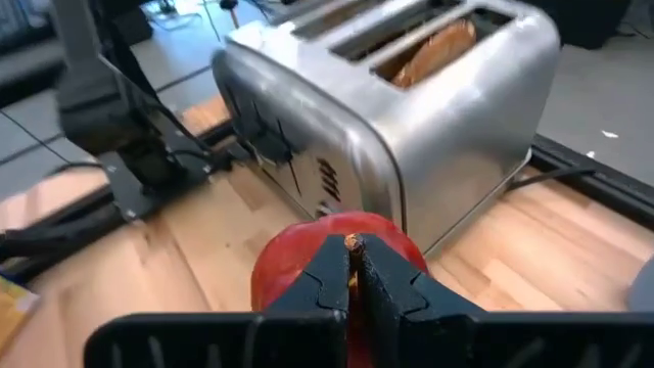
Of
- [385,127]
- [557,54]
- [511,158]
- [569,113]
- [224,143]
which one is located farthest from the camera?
[569,113]

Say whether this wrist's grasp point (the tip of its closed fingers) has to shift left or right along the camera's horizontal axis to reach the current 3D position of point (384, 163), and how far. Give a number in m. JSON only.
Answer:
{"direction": "right", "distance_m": 0.029}

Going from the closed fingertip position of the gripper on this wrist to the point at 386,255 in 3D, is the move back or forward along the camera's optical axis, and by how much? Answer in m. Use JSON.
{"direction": "back", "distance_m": 0.024}

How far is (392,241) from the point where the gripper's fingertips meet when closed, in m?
0.021

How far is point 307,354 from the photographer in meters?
0.035

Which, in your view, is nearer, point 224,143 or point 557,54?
point 557,54

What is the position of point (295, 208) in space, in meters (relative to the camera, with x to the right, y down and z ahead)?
(-0.036, 0.027, 0.411)

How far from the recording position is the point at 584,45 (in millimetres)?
1974

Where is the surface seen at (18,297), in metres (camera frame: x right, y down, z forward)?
(-0.324, 0.119, 0.349)

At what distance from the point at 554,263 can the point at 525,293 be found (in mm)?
49

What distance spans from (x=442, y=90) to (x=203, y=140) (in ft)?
1.206

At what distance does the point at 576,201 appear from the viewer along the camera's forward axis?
1.198 feet

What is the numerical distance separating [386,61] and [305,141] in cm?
8.9

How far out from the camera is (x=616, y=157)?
1.456 metres

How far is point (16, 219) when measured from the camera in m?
0.457

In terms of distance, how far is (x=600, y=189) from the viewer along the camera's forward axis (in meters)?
0.354

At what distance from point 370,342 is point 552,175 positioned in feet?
1.239

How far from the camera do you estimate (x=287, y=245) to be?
0.128m

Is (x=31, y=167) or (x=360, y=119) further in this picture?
(x=31, y=167)

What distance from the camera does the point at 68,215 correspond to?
42.8 centimetres

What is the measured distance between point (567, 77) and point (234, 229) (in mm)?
2207

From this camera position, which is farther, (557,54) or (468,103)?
(557,54)

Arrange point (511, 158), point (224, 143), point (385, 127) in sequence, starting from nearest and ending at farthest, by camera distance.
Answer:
point (385, 127), point (511, 158), point (224, 143)

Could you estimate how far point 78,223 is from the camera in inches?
16.19

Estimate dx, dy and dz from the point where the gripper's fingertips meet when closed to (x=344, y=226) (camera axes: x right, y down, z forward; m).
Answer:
(-0.003, -0.003, 0.021)

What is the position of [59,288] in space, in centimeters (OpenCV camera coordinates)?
(-30.5, 11.8, 37.8)

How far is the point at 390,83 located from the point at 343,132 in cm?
5.6
